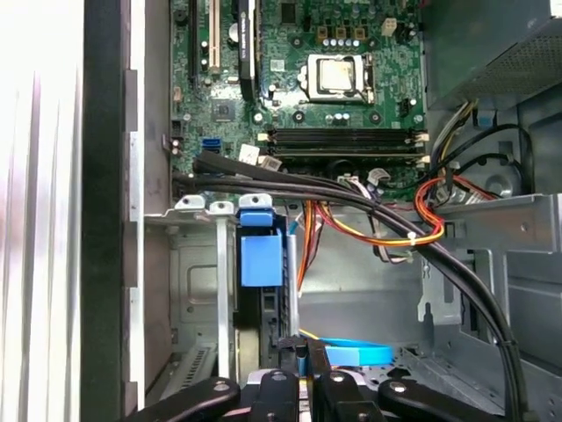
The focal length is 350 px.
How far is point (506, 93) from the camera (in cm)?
31.5
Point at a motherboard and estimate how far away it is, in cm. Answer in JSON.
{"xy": [307, 87], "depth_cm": 33.0}
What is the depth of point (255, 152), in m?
0.259
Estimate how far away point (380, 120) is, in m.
0.337
